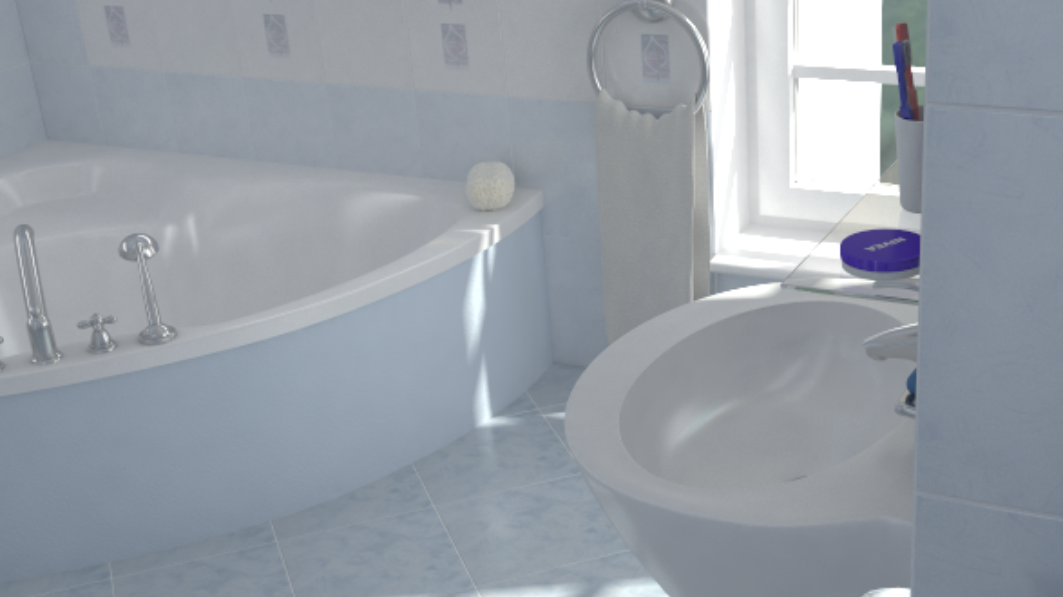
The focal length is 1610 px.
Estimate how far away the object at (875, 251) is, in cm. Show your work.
Endpoints: (840, 254), (919, 254)
Actual size ≈ 7.5 cm
Apparent size = 919 − 840 = 79 px
Depth = focal length × actual size ÷ apparent size = 1610 × 7.5 ÷ 79 = 152.8 cm
